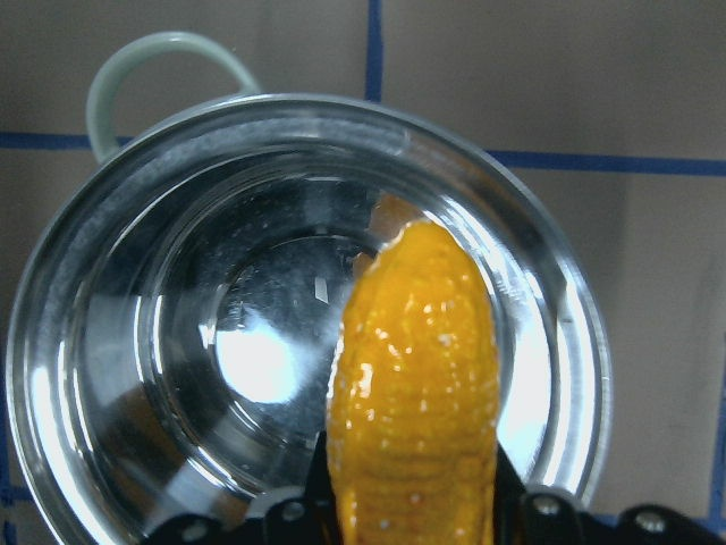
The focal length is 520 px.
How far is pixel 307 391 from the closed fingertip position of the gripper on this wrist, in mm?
162

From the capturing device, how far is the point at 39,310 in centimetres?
20.9

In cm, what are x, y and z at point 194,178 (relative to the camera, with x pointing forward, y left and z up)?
(22.8, 7.6, 3.9)

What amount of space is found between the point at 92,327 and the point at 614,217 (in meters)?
0.30

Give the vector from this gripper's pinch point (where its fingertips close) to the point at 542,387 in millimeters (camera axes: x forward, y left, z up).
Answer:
(67, -64, 9)

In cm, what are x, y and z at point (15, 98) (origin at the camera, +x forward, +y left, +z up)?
(32.3, 22.0, 10.6)

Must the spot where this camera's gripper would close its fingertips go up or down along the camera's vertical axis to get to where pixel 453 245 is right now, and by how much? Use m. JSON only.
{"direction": "up", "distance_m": 0.066}

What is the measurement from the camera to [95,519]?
217mm

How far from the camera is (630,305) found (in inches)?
13.11

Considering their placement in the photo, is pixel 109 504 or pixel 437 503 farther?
pixel 109 504

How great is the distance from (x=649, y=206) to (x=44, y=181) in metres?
0.38

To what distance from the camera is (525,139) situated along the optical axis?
32.2cm

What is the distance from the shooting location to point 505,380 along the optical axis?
246mm

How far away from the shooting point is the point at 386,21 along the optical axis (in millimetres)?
315

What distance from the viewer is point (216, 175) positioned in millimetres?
234

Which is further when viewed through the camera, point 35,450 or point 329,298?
point 329,298

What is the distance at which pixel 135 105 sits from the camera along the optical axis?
1.058 feet

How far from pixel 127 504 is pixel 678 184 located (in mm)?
350

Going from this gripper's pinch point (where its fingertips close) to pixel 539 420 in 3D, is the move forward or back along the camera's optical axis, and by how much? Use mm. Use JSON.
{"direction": "forward", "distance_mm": 68}

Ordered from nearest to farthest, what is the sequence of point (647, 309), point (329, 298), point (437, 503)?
point (437, 503), point (329, 298), point (647, 309)

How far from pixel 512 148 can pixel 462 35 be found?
0.242 ft

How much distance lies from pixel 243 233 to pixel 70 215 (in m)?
0.10

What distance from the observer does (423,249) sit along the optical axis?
0.13 metres

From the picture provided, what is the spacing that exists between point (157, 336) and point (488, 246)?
7.00 inches

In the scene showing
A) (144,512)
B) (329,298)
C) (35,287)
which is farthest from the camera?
(329,298)

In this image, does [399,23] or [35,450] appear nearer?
[35,450]

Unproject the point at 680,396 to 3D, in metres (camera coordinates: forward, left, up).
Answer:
(0.340, -0.202, -0.083)
